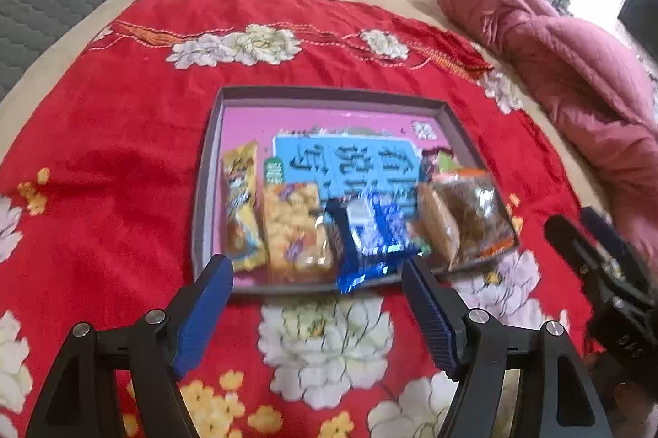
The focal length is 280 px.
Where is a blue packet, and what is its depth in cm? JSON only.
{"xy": [370, 239], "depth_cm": 19.7}
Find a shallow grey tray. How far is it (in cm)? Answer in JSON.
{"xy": [296, 97], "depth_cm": 32.5}
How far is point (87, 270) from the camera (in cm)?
16.6
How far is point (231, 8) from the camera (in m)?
0.453
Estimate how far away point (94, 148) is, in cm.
22.2
